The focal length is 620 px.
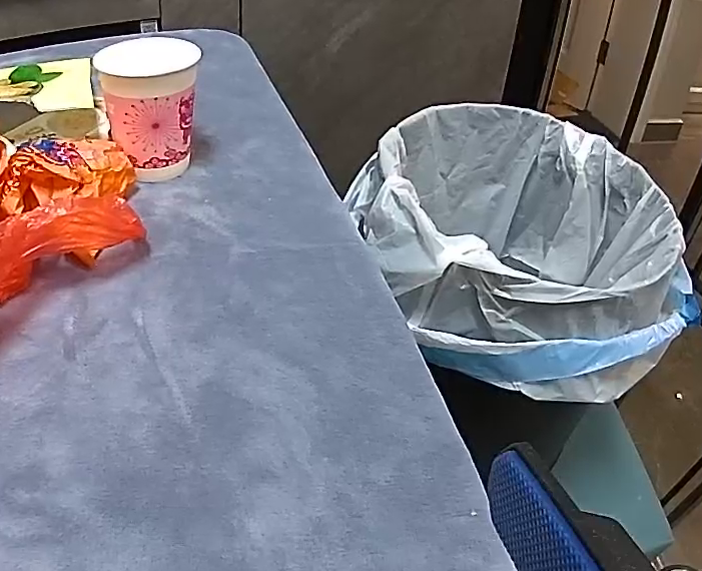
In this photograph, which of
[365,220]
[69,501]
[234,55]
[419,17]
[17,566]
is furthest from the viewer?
[419,17]

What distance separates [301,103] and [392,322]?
745mm

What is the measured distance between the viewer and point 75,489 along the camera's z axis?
0.233 metres

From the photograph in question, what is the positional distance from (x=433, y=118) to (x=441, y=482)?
33.3 centimetres

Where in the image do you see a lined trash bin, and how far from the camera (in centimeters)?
(526, 243), 59.5 centimeters

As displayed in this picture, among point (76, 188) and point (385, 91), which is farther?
point (385, 91)

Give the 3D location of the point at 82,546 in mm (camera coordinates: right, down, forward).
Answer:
(-103, 105, 215)

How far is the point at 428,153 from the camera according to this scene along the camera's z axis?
20.50 inches

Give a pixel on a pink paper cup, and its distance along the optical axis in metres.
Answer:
(149, 107), 0.358 metres

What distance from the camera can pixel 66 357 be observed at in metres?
0.284

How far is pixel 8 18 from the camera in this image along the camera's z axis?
2.340 ft

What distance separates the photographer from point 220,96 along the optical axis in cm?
50.5

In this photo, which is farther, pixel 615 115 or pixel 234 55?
pixel 615 115

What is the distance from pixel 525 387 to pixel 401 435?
0.478 ft

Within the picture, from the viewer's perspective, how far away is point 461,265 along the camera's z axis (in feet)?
1.198

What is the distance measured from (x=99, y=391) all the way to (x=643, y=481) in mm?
553

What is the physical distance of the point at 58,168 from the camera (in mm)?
315

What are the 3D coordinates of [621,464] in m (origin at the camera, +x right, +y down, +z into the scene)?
(0.288, 0.182, 0.588)

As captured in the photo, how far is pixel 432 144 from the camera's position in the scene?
0.519 meters
